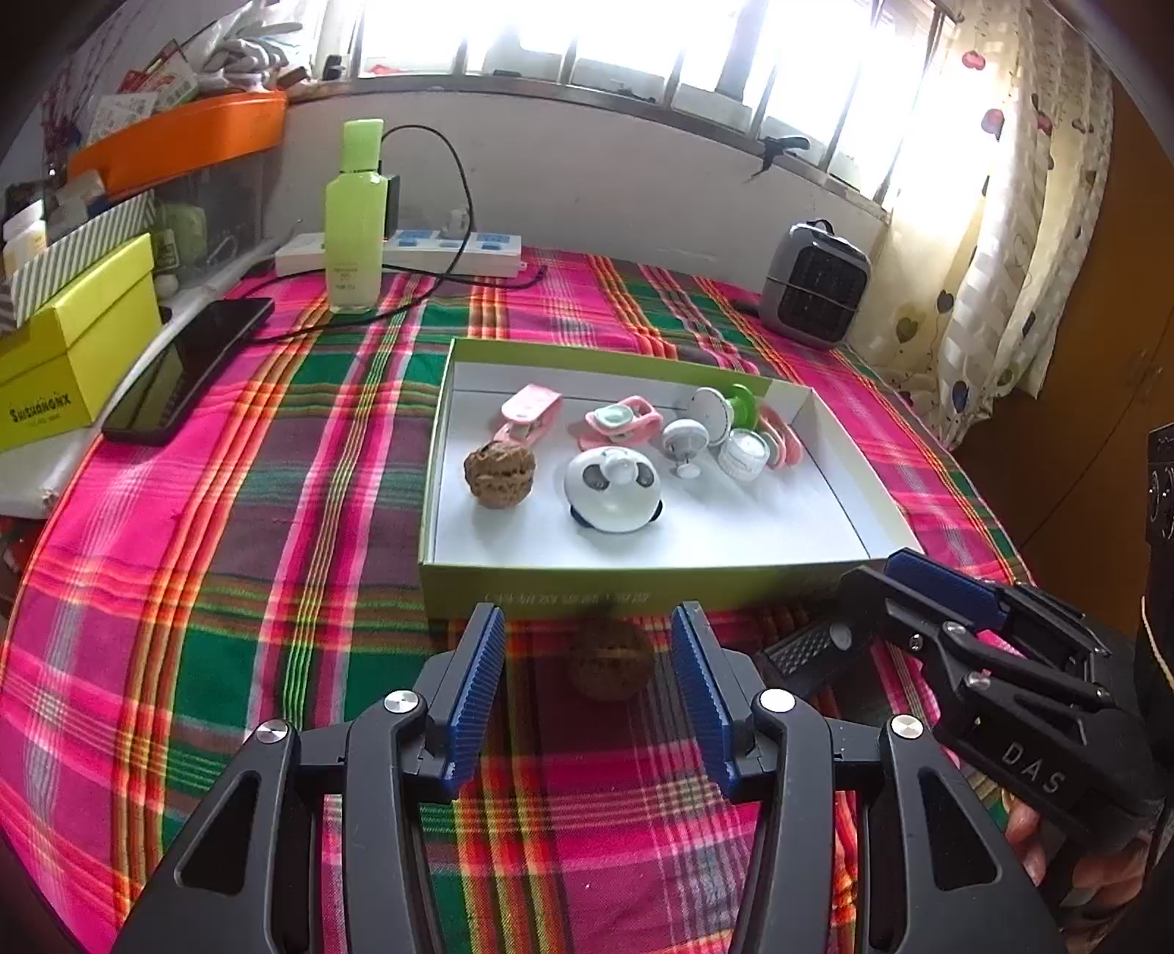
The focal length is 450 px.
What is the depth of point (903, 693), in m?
0.172
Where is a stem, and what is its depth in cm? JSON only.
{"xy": [684, 445], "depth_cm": 23.7}
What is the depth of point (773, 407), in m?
0.292
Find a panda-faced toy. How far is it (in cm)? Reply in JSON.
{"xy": [613, 490], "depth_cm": 19.8}
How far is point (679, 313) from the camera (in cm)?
41.8
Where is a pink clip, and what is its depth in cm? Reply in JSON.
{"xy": [529, 415], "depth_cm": 20.8}
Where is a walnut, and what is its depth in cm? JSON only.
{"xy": [500, 475], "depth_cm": 18.1}
